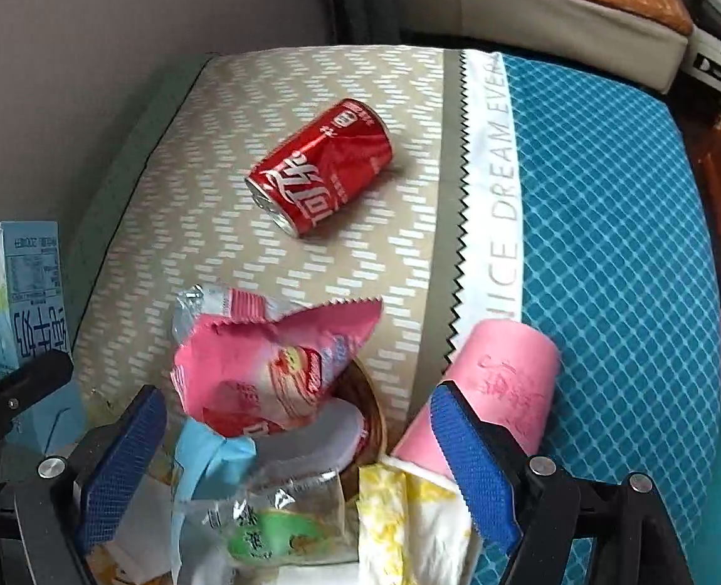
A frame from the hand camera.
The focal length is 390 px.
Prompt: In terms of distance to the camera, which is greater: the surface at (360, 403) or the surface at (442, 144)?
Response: The surface at (442, 144)

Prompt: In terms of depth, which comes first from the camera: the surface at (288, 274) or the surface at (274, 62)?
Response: The surface at (288, 274)

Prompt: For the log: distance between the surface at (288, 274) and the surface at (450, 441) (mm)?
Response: About 180 millimeters

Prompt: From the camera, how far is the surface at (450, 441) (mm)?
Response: About 104 millimeters

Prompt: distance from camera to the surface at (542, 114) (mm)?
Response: About 282 millimeters

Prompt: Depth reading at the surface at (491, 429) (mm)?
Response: About 92 millimeters

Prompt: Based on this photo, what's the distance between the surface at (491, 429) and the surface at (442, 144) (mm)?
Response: About 239 millimeters

